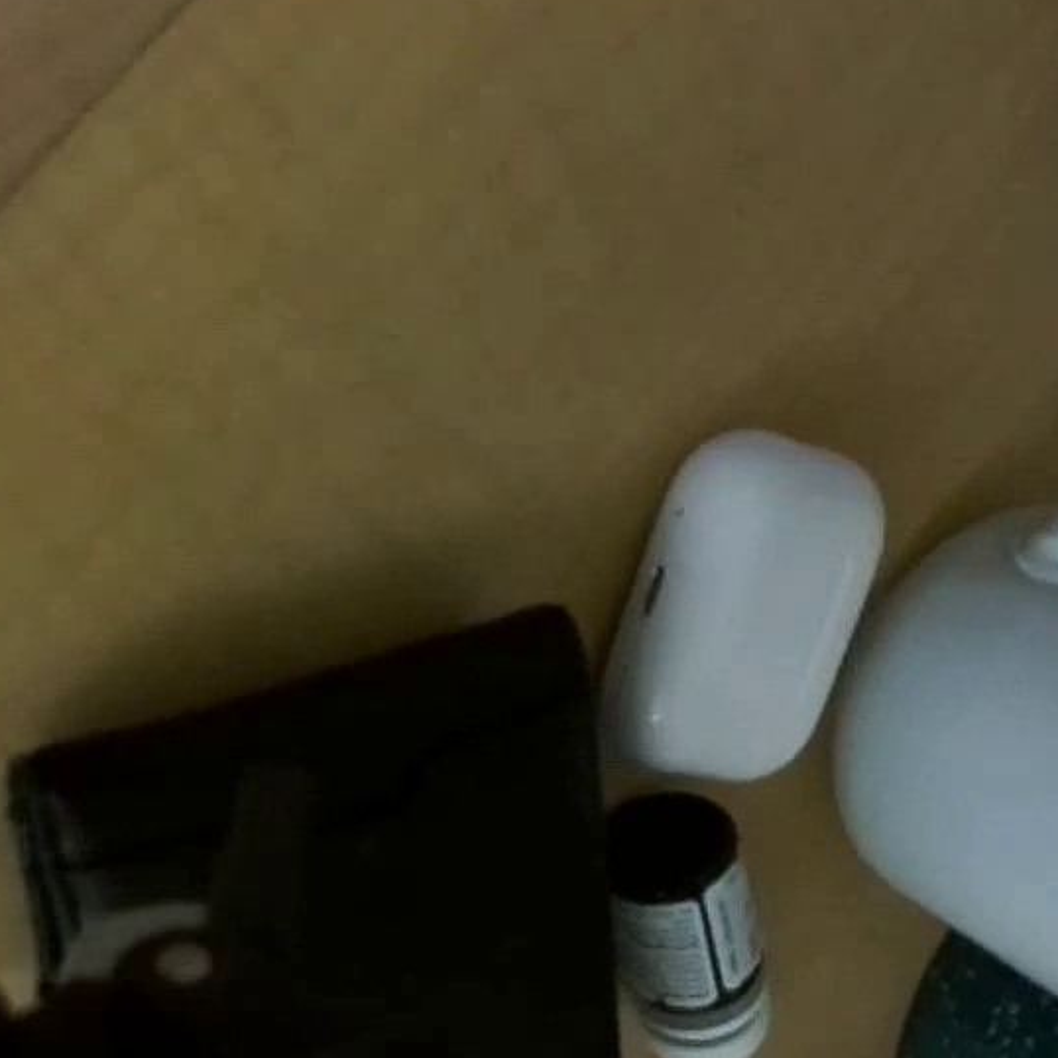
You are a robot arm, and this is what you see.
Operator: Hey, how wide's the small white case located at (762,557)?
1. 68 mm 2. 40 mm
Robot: 2.
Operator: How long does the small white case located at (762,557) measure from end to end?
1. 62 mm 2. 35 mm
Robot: 1.
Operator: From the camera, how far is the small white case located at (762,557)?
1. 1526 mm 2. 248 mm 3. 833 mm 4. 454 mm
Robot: 2.
